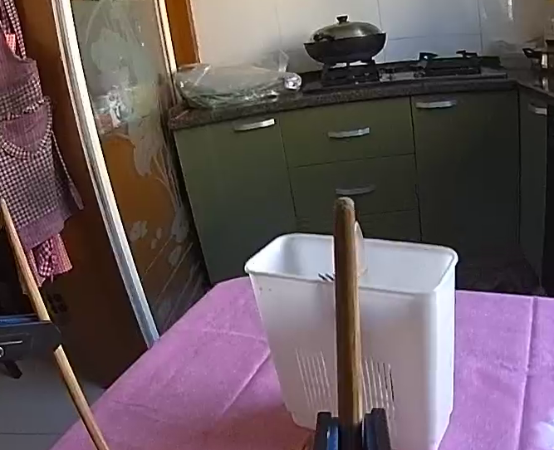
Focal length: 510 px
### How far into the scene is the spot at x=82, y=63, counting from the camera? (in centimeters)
134.3

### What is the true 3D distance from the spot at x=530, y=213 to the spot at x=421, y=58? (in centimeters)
79.8

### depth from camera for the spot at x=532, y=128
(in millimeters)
1567

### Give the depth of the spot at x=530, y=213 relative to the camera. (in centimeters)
172.9

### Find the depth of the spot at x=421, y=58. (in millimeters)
2031

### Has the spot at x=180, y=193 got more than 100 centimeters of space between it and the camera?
Yes

